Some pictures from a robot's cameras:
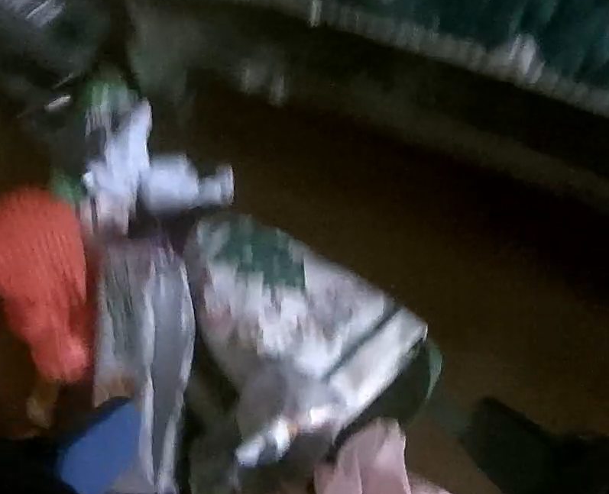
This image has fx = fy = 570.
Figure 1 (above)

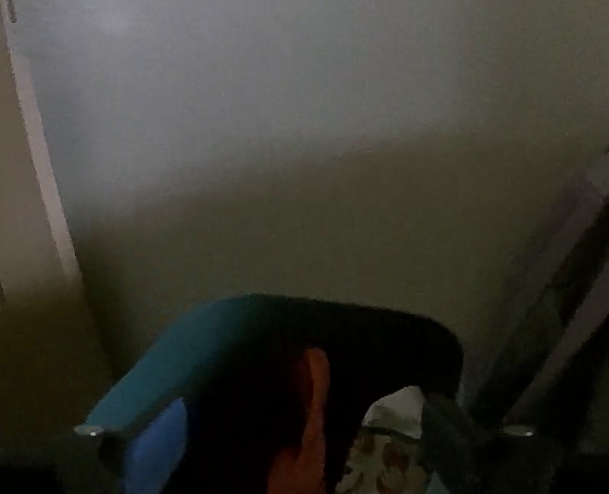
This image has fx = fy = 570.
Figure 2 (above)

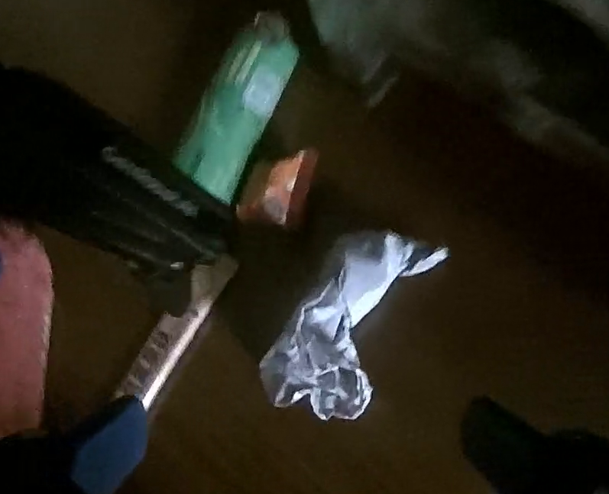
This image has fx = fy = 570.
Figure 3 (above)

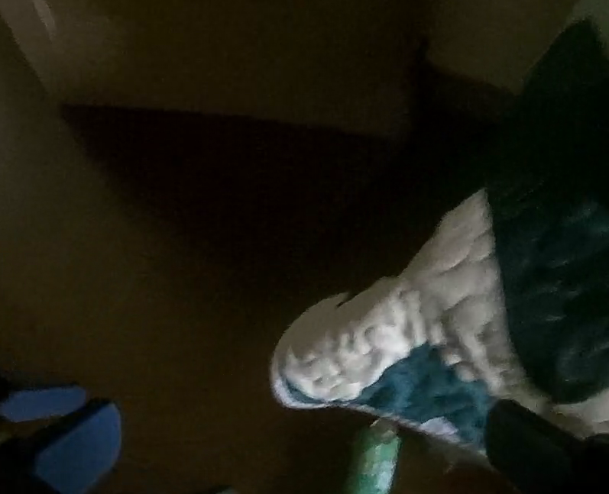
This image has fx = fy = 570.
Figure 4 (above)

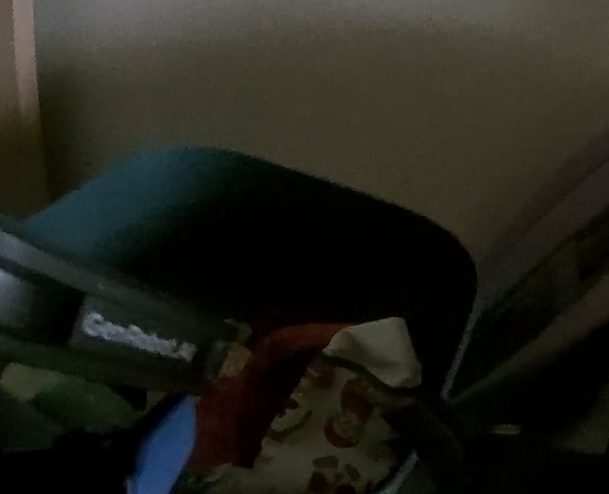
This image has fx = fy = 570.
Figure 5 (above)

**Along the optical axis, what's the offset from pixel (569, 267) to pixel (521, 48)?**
7.5 centimeters

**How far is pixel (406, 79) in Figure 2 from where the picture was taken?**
54.5 centimeters

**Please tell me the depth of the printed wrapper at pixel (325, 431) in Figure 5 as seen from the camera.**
33.2 centimeters

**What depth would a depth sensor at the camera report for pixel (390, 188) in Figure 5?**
56.6 centimeters

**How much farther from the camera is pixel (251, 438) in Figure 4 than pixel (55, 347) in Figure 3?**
26.0 centimeters

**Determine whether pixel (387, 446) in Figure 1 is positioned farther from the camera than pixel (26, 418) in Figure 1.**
no

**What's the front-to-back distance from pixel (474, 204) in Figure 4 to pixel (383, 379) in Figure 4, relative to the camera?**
5.2 centimeters

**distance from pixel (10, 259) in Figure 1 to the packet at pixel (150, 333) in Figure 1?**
11.8 centimeters

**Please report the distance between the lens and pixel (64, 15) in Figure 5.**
59.6 centimeters

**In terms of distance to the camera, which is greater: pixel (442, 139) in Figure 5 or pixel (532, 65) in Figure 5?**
pixel (442, 139) in Figure 5

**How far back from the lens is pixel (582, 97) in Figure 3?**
23.0 centimeters

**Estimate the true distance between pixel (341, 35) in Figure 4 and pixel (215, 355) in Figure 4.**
45.2 centimeters

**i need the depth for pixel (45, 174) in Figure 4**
101.0 centimeters

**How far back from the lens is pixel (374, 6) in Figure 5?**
47.7 centimeters

